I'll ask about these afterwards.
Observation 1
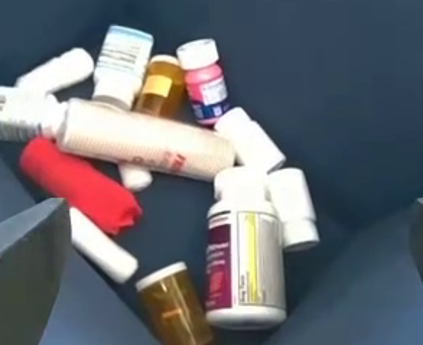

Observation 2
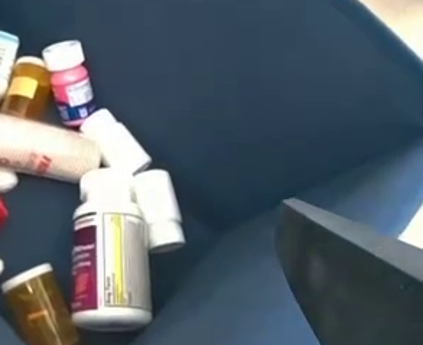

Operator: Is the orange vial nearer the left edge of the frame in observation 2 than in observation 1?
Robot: Yes.
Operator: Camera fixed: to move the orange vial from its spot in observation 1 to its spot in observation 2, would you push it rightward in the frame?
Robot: No.
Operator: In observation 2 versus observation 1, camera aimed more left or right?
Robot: Right.
